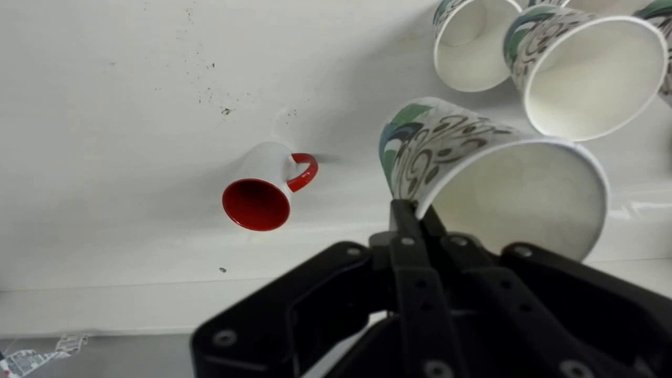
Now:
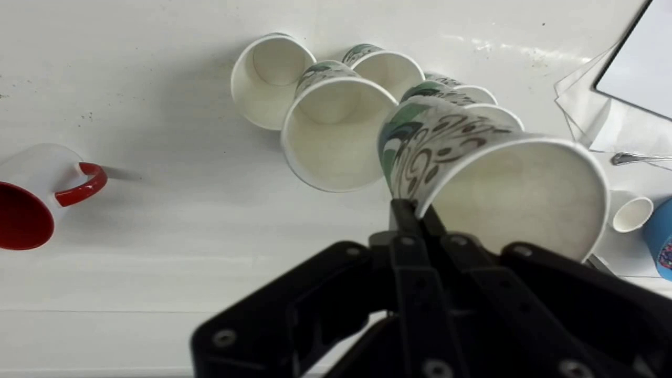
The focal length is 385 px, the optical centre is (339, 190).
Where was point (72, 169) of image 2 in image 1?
[287, 161]
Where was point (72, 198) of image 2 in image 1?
[298, 185]
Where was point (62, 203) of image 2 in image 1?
[292, 190]
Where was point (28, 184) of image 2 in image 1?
[267, 177]
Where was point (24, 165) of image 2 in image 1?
[259, 163]
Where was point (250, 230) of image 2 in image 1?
hidden
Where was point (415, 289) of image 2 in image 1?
on the gripper
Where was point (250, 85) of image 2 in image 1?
[440, 52]
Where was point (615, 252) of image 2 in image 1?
out of view
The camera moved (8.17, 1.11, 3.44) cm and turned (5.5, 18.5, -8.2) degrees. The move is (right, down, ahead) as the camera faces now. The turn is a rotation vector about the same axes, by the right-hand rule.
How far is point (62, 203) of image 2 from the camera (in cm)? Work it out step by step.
In image 1: (292, 190)
Lens distortion: small
With the camera's turn undone = (292, 190) rotated by (-5.5, -18.5, 8.2) degrees = (153, 212)
Parallax in x = 153 - 62 = 91 px
Pixels from centre = 153 - 339 = -186 px
Depth = (focal length × move right - pixels from centre × move ahead) / parallax = (385 × 8.17 - (-186) × 3.44) / 91 = (3145.45 - (-639.84)) / 91 = 3785.29 / 91 = 41.6 cm
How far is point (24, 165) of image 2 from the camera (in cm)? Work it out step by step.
In image 1: (259, 163)
Lens distortion: small
With the camera's turn undone = (259, 163) rotated by (-5.5, -18.5, 8.2) degrees = (118, 177)
Parallax in x = 118 - 24 = 94 px
Pixels from centre = 118 - 339 = -221 px
Depth = (focal length × move right - pixels from centre × move ahead) / parallax = (385 × 8.17 - (-221) × 3.44) / 94 = (3145.45 - (-760.24)) / 94 = 3905.69 / 94 = 41.5 cm
